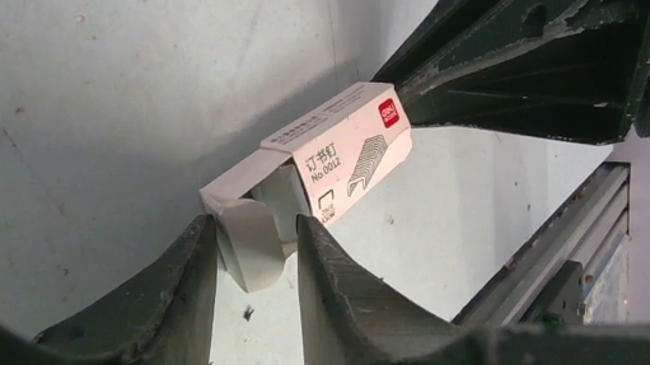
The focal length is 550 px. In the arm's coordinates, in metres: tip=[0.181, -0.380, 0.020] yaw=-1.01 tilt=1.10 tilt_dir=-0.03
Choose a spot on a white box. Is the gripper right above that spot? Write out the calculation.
White box: at (316, 167)
Spot straight below the gripper: (255, 228)
Gap right in the image: about 0.020 m
Gap up in the image: about 0.016 m
Image right, in the arm's axes = (cos(yaw), sin(yaw)) = (cos(-1.01), sin(-1.01)) = (0.532, -0.847)
Image up, in the arm's axes = (-sin(yaw), cos(yaw)) = (0.847, 0.532)
Move = gap right * image right + gap up * image up = 0.020 * (0.532, -0.847) + 0.016 * (0.847, 0.532) = (0.024, -0.008) m
Target = tip + move = (0.181, -0.380) + (0.024, -0.008) = (0.205, -0.388) m
Length of the move = sqrt(0.024^2 + (-0.008)^2) = 0.025 m
Lined up (within 0.02 m)? 0.025 >= 0.02, so no
